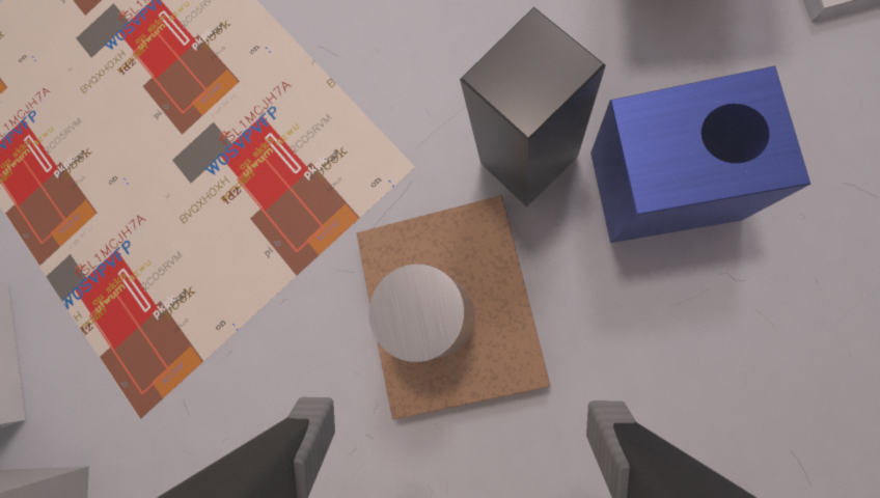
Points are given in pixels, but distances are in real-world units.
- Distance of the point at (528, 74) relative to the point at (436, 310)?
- Approximately 9.7cm
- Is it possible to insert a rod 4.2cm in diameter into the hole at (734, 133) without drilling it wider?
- Nope
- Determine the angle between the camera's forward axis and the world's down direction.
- Approximately 13°
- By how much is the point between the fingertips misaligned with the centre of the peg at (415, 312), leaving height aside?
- Approximately 4.0cm
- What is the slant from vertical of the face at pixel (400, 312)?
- Approximately 90°
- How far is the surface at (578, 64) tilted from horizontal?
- Approximately 0°
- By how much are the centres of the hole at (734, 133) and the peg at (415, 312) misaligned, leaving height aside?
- Approximately 14.4cm
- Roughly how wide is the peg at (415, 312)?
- Approximately 4.0cm
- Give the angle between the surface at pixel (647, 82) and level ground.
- Approximately 0°
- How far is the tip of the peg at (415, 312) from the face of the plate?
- Approximately 5.0cm
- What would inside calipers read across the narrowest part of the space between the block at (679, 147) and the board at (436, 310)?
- Approximately 4.8cm
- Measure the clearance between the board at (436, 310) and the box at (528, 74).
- Approximately 0.6cm
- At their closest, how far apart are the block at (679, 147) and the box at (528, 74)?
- Approximately 0.7cm
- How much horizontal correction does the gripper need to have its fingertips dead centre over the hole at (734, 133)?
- Approximately 13.9cm
